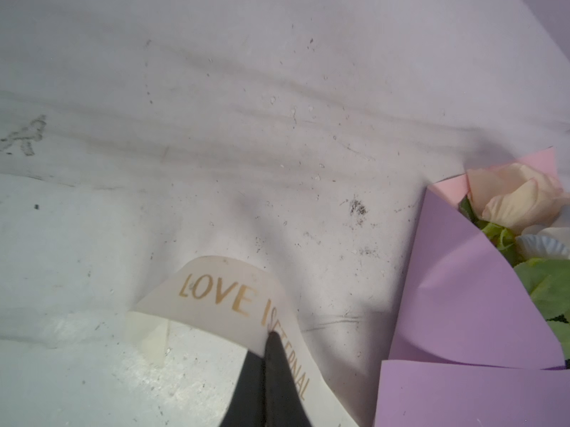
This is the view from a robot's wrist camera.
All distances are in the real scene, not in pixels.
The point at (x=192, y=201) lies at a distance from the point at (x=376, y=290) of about 174 mm.
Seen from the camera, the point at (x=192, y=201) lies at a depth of 172 mm.
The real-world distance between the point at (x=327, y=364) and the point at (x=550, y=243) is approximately 196 mm.
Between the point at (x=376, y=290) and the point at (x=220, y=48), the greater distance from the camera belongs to the point at (x=376, y=290).
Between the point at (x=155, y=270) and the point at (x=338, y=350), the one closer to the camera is the point at (x=155, y=270).
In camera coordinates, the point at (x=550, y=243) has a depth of 203 mm.
